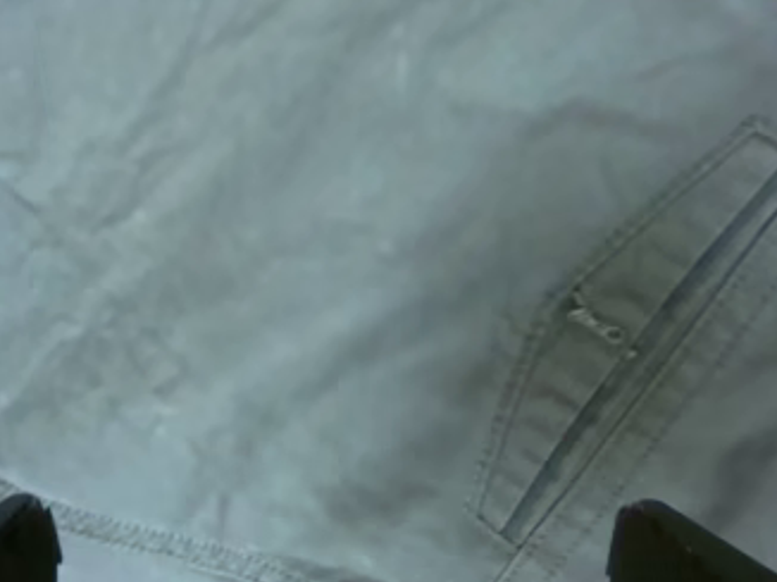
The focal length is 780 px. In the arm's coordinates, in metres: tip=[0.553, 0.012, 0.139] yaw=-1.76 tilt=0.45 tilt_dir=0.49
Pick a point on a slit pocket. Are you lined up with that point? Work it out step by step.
Slit pocket: at (651, 318)
Spot straight below the gripper: (473, 337)
Offset right in the picture: about 0.049 m
Offset up in the picture: about 0.008 m
Picture right, in the arm's axes = (cos(yaw), sin(yaw)) = (cos(-1.76), sin(-1.76)) = (-0.188, -0.982)
Picture up, in the arm's axes = (-sin(yaw), cos(yaw)) = (0.982, -0.188)
Move = offset right * picture right + offset up * picture up = 0.049 * (-0.188, -0.982) + 0.008 * (0.982, -0.188) = (-0.001, -0.050) m
Target = tip + move = (0.553, 0.012) + (-0.001, -0.050) = (0.552, -0.038) m
Distance to move = sqrt((-0.001)^2 + (-0.050)^2) = 0.050 m
Lined up (within 0.02 m)? 0.050 >= 0.02, so no
